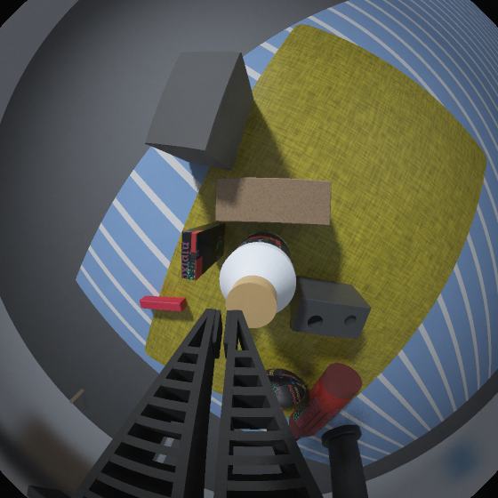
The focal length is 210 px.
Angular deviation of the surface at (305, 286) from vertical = 0 deg
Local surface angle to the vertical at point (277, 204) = 90 deg
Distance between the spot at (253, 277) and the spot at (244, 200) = 3 inches
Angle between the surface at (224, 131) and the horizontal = 90 deg
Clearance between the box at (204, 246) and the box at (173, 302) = 3 inches
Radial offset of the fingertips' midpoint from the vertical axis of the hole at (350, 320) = 4 inches
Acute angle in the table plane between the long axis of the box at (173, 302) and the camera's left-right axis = 4 deg
